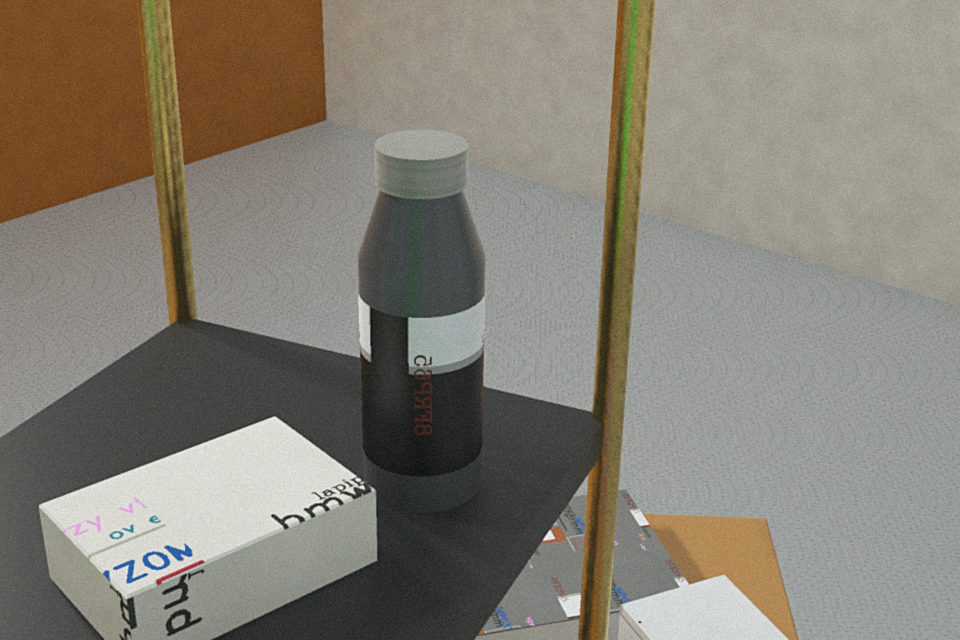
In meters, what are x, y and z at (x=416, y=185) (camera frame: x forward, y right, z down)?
(0.408, -0.020, -0.042)

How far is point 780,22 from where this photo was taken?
2.938 meters

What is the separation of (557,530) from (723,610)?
15.8cm

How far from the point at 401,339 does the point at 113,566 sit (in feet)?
0.374

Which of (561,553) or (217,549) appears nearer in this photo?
(217,549)

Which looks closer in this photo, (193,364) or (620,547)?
(193,364)

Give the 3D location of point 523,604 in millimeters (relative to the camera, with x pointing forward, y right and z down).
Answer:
(785, 26, 171)

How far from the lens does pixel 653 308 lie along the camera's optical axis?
2855 mm

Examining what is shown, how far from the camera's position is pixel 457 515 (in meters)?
0.454

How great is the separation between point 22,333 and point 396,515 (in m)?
2.427

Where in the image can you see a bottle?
(422, 326)

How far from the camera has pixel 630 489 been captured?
2218 millimetres

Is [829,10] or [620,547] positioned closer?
[620,547]

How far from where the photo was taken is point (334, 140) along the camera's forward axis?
3842 mm

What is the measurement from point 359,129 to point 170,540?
361.2cm

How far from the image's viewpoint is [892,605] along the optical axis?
1.951m

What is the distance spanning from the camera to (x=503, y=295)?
9.523ft

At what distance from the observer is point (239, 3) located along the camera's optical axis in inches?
142.22
